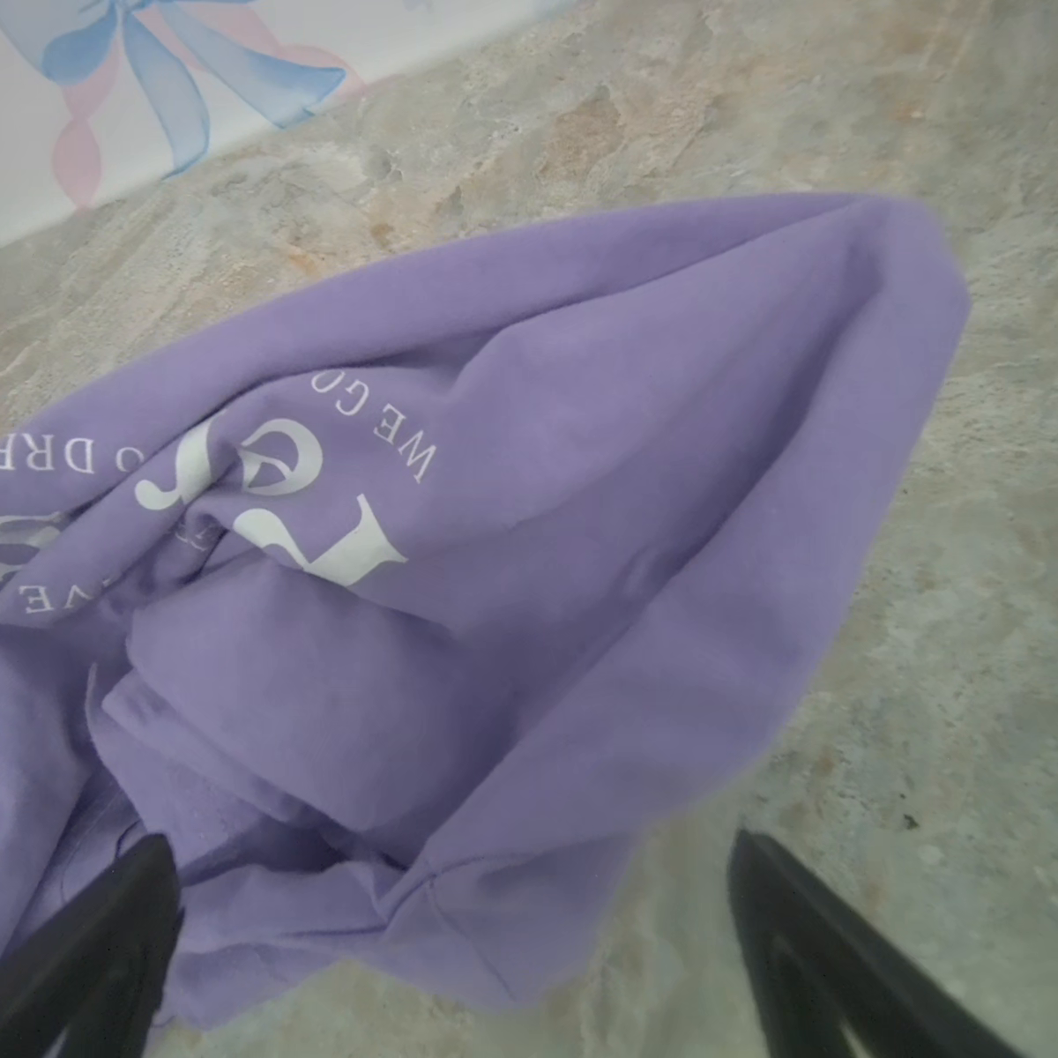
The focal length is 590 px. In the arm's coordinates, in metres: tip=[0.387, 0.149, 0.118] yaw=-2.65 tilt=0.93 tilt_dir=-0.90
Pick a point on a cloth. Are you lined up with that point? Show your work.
Cloth: pixel (480, 477)
Going straight down, the gripper lands at: (495, 854)
Offset right in the image ~ 0.002 m
Offset up in the image ~ 0.078 m
Image right, in the arm's axes = (cos(yaw), sin(yaw)) = (cos(-2.65), sin(-2.65)) = (-0.882, -0.472)
Image up, in the arm's axes = (-sin(yaw), cos(yaw)) = (0.472, -0.882)
Move = offset right * image right + offset up * image up = 0.002 * (-0.882, -0.472) + 0.078 * (0.472, -0.882) = (0.035, -0.070) m
Goal = tip + move = (0.387, 0.149) + (0.035, -0.070) = (0.422, 0.079) m
Length of the move = sqrt(0.035**2 + (-0.070)**2) = 0.078 m
Lined up (within 0.02 m)? 0.078 >= 0.02, so no
